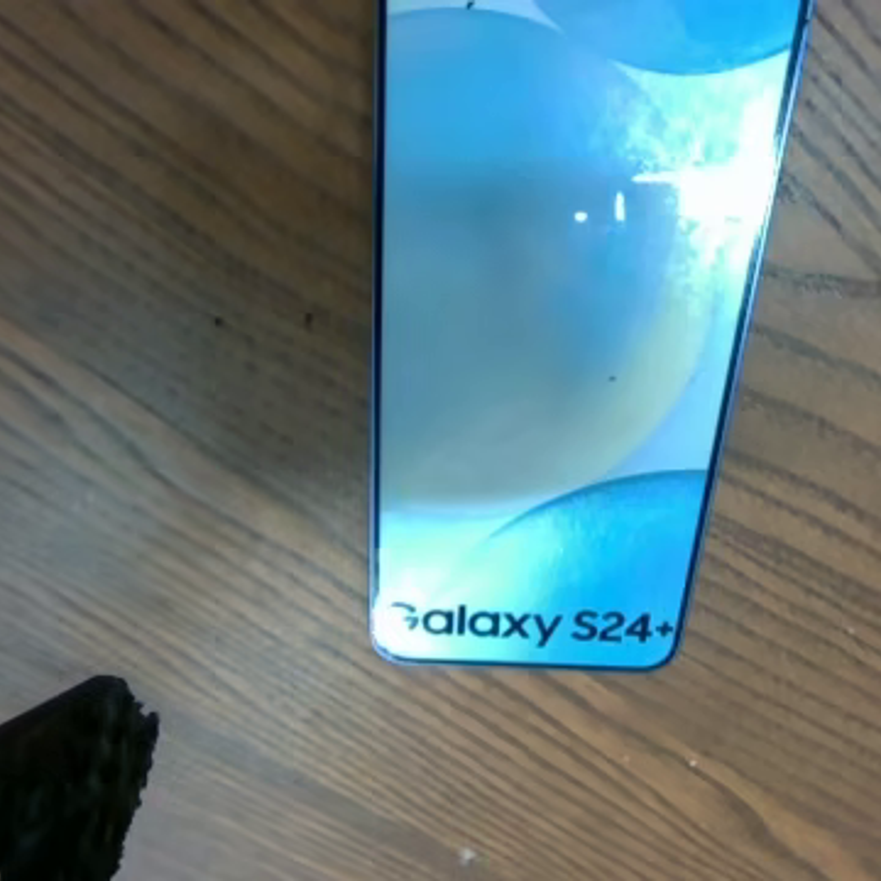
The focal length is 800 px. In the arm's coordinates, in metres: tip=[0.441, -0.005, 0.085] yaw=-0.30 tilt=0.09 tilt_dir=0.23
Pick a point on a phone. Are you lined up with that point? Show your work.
Phone: pixel (586, 113)
Where the gripper would land: (497, 449)
Offset right in the picture ≈ 0.016 m
Offset up in the picture ≈ 0.067 m
Picture right, in the arm's axes = (cos(yaw), sin(yaw)) = (cos(-0.30), sin(-0.30)) = (0.955, -0.296)
Picture up, in the arm's axes = (-sin(yaw), cos(yaw)) = (0.296, 0.955)
Move = offset right × picture right + offset up × picture up = 0.016 × (0.955, -0.296) + 0.067 × (0.296, 0.955) = (0.035, 0.059) m
New position = tip + move = (0.441, -0.005) + (0.035, 0.059) = (0.476, 0.054) m
Length of the move = √(0.035² + 0.059²) = 0.069 m
Lined up (within 0.02 m)? 0.069 ≥ 0.02, so no
